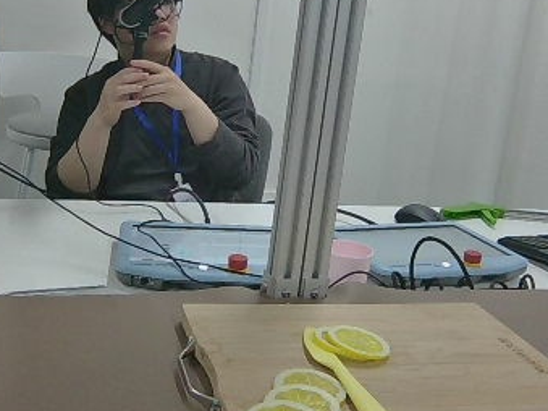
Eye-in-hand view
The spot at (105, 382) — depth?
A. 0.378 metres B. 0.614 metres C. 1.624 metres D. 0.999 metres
B. 0.614 metres
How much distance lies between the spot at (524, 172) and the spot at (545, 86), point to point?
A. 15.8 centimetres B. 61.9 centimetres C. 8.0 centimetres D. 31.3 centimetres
D. 31.3 centimetres
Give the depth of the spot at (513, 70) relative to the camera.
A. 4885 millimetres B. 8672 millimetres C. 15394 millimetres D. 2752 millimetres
D. 2752 millimetres
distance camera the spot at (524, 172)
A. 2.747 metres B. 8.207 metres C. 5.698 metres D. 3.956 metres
A. 2.747 metres
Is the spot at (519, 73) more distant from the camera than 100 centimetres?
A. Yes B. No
A. Yes
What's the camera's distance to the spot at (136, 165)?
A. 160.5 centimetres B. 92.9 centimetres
A. 160.5 centimetres
